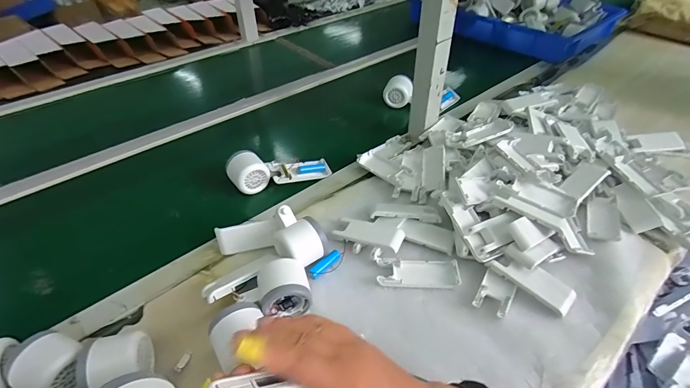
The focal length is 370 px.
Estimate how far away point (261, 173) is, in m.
0.612
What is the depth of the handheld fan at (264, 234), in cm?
51.5
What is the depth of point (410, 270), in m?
0.494
